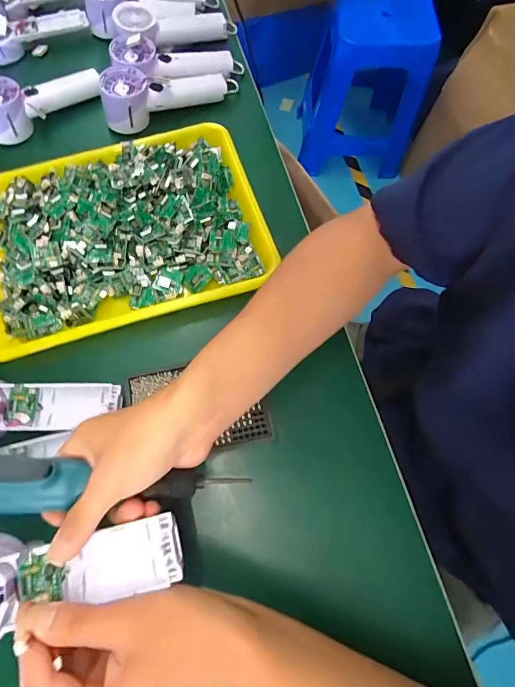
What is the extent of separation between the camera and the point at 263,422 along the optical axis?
0.385 meters

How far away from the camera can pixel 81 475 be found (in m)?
0.276

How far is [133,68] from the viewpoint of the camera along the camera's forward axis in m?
0.432

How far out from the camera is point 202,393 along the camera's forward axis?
0.899 ft

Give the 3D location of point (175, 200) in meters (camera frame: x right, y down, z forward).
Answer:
(-0.098, -0.169, 0.402)

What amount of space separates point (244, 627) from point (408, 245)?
29.8 centimetres

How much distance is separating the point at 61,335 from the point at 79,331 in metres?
0.019

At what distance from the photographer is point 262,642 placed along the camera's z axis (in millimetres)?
275

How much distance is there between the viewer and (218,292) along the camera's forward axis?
15.58 inches

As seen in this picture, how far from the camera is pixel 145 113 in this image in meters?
0.461

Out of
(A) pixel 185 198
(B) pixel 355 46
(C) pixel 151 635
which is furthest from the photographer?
(B) pixel 355 46

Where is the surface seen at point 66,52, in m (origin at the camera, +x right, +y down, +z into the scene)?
(-0.318, -0.485, 0.517)

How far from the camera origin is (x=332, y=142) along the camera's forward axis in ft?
3.968

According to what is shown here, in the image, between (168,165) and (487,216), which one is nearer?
(487,216)

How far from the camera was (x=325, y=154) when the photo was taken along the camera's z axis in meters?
1.240

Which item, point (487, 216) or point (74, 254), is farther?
point (74, 254)

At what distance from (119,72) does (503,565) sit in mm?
645

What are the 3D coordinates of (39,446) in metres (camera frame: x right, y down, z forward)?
(-0.210, 0.091, 0.356)

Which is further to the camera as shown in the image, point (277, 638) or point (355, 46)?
point (355, 46)

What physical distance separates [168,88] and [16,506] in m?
0.502

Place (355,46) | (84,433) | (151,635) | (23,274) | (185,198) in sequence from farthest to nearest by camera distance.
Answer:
1. (355,46)
2. (185,198)
3. (23,274)
4. (84,433)
5. (151,635)

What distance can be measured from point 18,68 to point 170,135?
1.087 feet

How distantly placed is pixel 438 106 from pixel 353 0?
36.8 centimetres
